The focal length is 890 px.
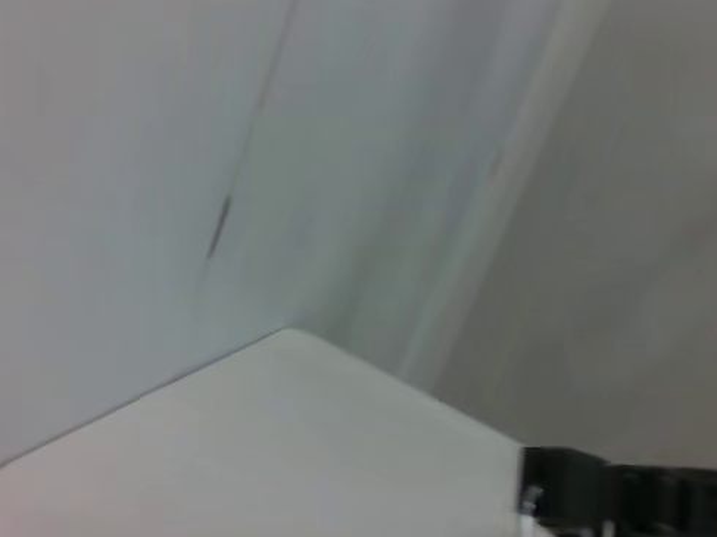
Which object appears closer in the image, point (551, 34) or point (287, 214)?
point (287, 214)

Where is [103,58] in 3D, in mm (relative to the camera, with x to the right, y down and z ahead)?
(-119, -98, 422)

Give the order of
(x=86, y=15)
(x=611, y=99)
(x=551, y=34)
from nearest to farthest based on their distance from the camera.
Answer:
(x=86, y=15), (x=551, y=34), (x=611, y=99)

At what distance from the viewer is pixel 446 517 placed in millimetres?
647

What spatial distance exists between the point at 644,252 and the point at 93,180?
1.29 metres

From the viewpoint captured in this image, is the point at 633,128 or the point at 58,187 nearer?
the point at 58,187

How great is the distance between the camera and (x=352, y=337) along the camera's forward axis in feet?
3.51

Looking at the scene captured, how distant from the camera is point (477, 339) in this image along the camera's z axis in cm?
170.6

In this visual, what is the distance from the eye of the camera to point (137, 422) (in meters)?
0.61

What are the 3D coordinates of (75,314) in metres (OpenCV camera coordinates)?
(-0.161, 0.026, 0.508)

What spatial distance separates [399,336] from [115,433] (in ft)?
2.41

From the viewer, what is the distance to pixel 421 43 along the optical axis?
78.8cm

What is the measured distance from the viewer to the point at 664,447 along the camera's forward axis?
5.382ft

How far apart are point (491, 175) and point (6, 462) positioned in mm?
928

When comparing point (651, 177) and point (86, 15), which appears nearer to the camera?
point (86, 15)

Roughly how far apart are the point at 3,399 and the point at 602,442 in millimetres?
1374

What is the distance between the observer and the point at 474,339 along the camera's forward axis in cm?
170.8

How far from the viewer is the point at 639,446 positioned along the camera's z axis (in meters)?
1.65

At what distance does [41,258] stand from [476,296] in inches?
51.10

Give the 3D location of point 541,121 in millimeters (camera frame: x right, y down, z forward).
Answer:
(293, -237, 1457)

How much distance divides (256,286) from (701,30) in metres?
1.08

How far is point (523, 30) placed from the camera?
3.523 ft

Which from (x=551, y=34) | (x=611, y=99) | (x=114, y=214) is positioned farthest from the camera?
(x=611, y=99)
